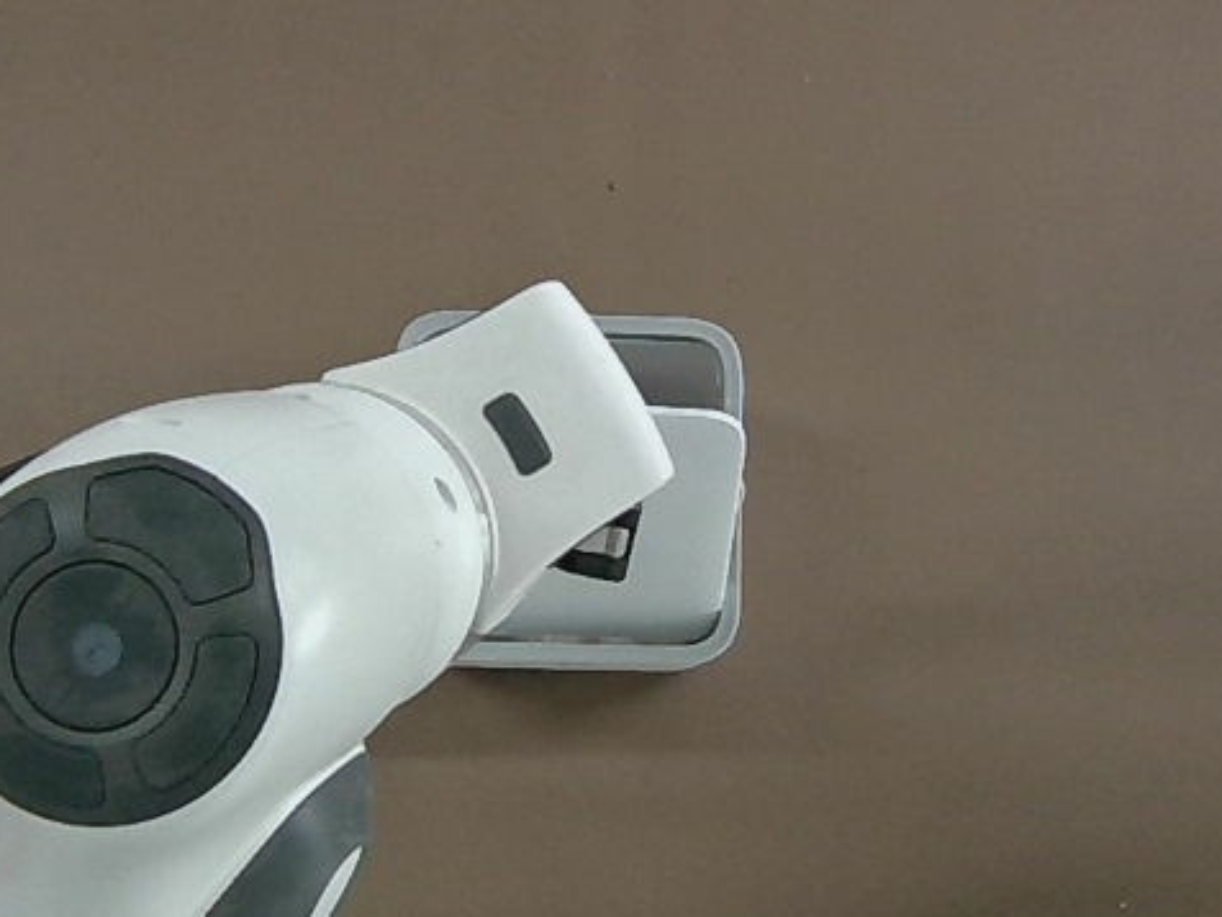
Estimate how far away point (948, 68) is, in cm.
92.2
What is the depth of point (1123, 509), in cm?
88.5
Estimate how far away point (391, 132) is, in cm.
90.7
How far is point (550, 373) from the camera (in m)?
0.467
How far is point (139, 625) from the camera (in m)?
0.334
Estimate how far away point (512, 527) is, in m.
0.464
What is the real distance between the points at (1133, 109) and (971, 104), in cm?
8.4
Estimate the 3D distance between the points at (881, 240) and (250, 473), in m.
0.604
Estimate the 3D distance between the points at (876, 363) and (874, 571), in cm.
10.6
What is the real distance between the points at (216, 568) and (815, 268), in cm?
60.7
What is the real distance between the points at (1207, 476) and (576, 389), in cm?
52.4
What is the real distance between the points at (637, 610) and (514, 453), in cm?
29.7
